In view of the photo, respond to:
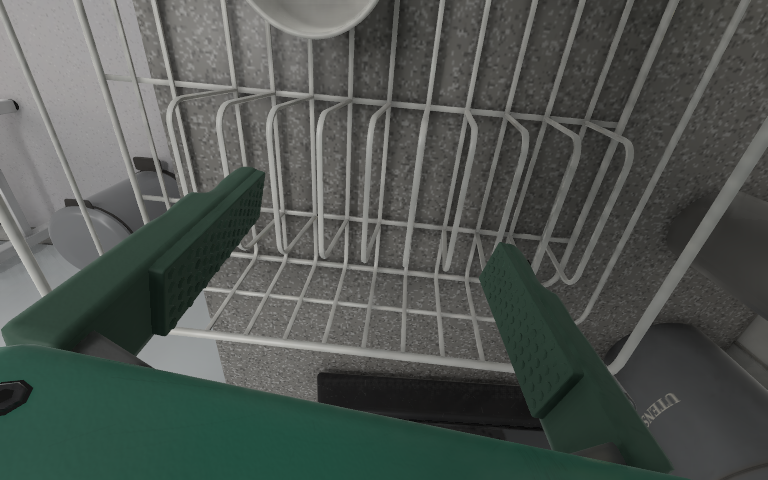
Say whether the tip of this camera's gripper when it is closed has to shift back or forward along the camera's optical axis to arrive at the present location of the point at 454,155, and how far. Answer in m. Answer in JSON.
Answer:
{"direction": "forward", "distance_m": 0.139}

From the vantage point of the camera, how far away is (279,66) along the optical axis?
0.254 m

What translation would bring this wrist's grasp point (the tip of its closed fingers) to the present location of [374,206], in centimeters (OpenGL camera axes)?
(-0.8, 2.7, -16.5)

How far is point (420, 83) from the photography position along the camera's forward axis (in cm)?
25.8

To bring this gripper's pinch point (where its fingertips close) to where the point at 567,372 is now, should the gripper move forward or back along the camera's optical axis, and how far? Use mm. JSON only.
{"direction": "back", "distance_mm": 56}

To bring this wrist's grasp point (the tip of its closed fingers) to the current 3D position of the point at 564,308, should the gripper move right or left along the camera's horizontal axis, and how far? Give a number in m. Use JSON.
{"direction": "right", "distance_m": 0.064}

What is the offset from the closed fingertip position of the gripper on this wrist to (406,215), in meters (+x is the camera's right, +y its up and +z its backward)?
(0.023, 0.019, -0.169)

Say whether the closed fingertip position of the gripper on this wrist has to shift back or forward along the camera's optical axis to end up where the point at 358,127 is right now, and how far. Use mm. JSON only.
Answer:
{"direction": "forward", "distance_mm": 129}

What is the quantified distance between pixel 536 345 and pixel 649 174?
0.915ft

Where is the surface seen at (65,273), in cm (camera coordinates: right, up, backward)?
(-112.4, -11.8, -116.1)

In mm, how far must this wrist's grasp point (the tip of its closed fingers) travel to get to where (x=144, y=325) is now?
91

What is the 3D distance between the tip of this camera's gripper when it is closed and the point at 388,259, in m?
0.196

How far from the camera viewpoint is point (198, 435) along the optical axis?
0.038 m

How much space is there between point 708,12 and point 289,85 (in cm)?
30.8

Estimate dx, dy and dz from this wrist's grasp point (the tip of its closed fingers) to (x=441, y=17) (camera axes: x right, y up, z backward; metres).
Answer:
(0.040, 0.146, -0.076)

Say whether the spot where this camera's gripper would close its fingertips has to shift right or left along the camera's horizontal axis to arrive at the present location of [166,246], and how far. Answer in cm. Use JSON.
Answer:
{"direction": "left", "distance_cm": 5.1}

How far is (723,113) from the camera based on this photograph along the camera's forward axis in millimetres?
265

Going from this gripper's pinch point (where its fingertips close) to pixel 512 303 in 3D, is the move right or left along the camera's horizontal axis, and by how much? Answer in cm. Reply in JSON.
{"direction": "right", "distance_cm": 5.0}

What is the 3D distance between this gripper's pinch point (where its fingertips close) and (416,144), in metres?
0.158

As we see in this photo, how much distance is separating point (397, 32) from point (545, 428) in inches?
10.07
